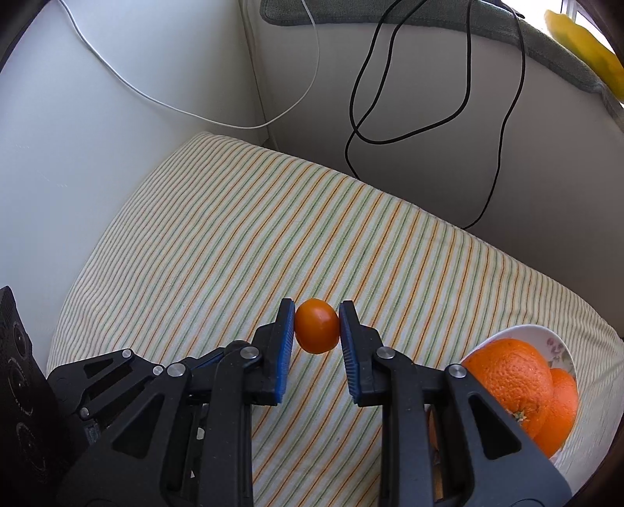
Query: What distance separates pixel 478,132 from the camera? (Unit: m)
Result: 0.217
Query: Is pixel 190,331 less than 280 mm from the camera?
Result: Yep
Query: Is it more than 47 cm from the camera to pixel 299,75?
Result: Nope
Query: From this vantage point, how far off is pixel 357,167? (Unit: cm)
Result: 37.8
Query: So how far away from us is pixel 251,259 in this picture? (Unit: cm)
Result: 18.6
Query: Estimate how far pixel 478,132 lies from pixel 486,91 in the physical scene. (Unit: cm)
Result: 5.8
